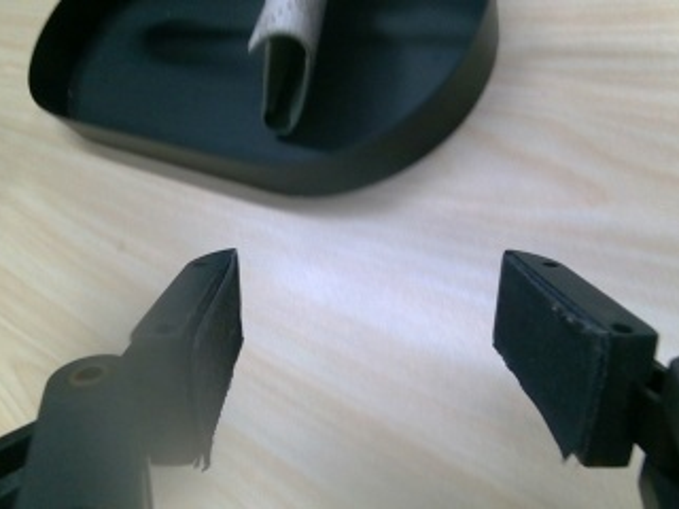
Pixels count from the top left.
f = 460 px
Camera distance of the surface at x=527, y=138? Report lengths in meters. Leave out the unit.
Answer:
0.182
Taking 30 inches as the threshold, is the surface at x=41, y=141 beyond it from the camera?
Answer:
No
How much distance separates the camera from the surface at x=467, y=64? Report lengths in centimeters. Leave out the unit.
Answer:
17.6
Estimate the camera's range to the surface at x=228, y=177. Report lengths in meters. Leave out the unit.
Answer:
0.222
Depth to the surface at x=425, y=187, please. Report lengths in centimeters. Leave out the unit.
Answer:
19.0
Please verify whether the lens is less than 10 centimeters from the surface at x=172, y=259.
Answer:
No
